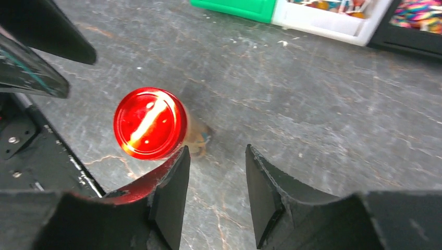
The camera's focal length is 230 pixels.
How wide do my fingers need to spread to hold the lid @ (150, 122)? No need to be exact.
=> About 66mm.
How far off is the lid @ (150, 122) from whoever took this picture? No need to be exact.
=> About 189mm.
